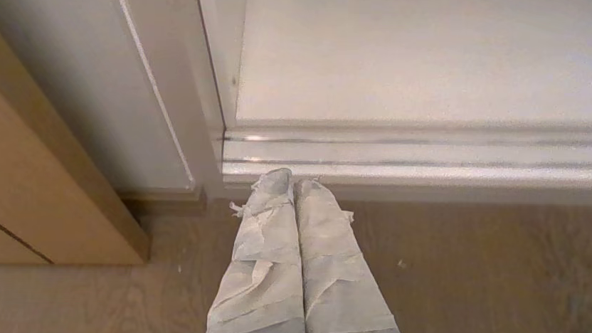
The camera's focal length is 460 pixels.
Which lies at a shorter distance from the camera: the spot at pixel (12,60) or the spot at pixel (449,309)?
spot at pixel (12,60)
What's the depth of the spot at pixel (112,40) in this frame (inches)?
18.3
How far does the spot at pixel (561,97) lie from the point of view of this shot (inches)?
32.7
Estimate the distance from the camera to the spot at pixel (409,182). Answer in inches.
30.2
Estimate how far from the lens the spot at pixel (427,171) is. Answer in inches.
29.8
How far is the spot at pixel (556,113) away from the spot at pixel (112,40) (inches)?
27.5
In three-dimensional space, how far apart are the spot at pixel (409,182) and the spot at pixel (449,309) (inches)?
8.1
